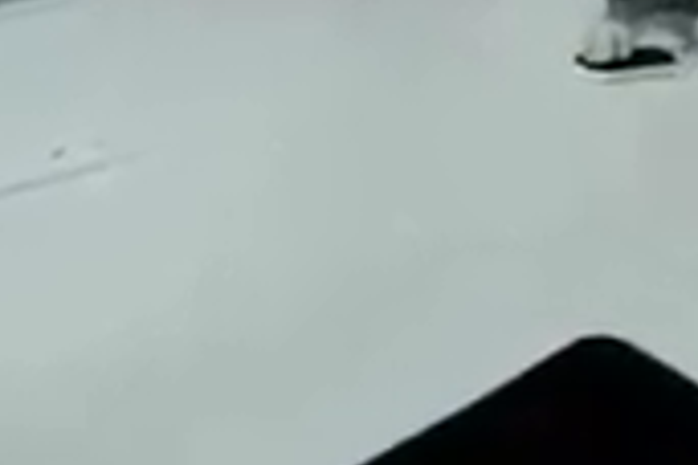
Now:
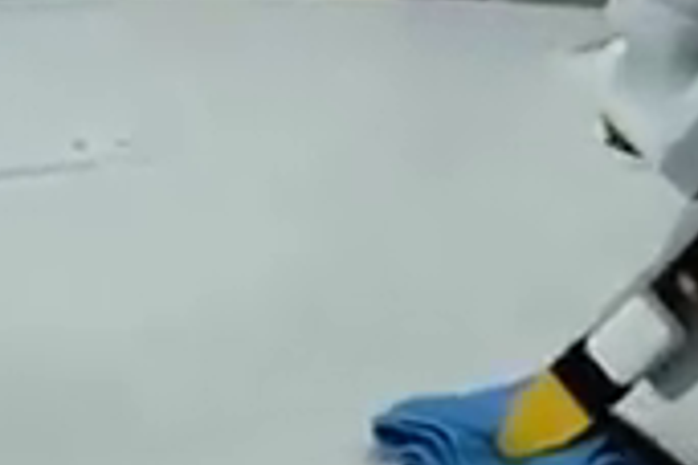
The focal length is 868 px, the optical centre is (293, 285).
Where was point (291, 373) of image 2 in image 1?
[300, 348]
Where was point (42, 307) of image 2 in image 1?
[50, 324]
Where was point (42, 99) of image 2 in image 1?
[16, 113]
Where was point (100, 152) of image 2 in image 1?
[81, 157]
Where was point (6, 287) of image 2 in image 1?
[11, 310]
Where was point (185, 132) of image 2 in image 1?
[161, 122]
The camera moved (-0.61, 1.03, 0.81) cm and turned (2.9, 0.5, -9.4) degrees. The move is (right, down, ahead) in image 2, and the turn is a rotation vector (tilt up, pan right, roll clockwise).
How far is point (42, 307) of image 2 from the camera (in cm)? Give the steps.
Match in image 1: (50, 324)
Lens distortion: too large to triangulate
Depth by eye: about 44.3 cm
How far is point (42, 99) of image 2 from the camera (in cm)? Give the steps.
Match in image 1: (16, 113)
Lens distortion: too large to triangulate
Depth by eye: about 75.9 cm
